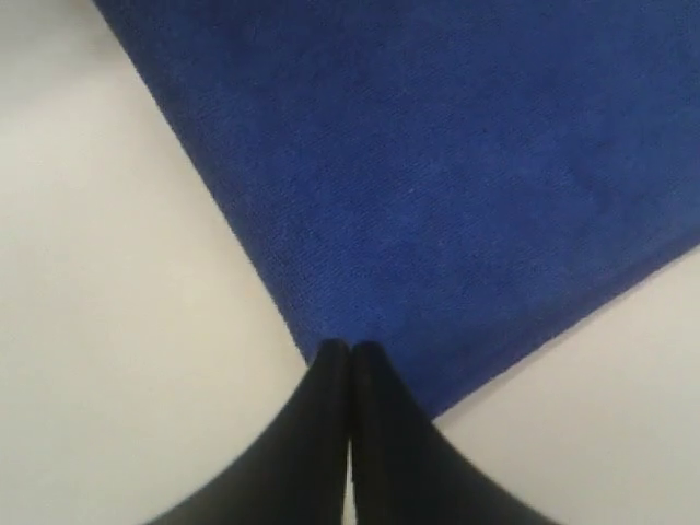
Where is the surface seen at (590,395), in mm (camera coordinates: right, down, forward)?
(76, 49, 172)

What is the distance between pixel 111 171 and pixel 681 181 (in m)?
0.178

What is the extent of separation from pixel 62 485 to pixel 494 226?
14.9 centimetres

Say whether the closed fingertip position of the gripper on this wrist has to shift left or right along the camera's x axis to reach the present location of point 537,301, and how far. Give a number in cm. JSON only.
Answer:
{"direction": "right", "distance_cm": 5.9}

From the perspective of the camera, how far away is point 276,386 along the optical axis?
6.46 inches

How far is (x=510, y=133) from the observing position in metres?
0.170

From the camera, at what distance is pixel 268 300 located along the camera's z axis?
16.6 cm

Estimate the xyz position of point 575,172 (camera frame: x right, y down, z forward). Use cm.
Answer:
(7.2, -2.1, 17.1)

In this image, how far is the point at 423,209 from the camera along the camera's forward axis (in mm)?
166

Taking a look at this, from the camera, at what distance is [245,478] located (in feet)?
0.221

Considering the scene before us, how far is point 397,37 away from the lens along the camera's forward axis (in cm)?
16.8

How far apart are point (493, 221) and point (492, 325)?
0.032 m

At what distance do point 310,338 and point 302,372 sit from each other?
14 mm

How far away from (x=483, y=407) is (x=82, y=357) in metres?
0.122

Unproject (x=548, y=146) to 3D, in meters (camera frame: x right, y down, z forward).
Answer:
(0.063, -0.030, 0.171)

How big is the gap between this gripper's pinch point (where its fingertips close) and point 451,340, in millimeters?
53

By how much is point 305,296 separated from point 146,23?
9.3 centimetres

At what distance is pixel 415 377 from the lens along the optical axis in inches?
6.32

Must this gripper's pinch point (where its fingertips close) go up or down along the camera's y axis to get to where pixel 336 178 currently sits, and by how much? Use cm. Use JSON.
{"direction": "up", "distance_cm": 5.0}

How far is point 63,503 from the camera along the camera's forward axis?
15.7cm

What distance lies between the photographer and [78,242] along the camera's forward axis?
161 mm

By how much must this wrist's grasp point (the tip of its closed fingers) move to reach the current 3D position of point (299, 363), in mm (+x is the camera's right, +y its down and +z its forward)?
(-15, 6, 45)
